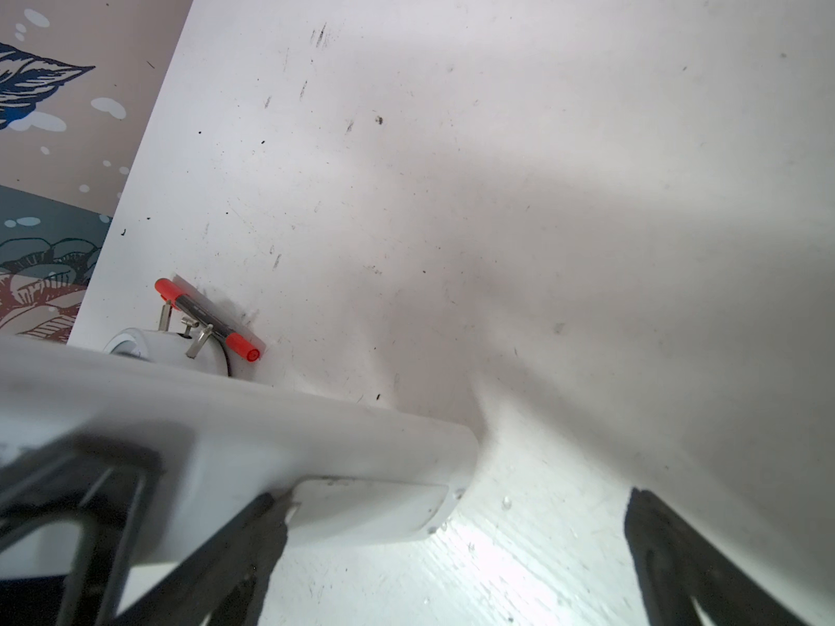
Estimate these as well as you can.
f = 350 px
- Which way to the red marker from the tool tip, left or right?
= left
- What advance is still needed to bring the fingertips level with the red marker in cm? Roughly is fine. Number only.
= 19
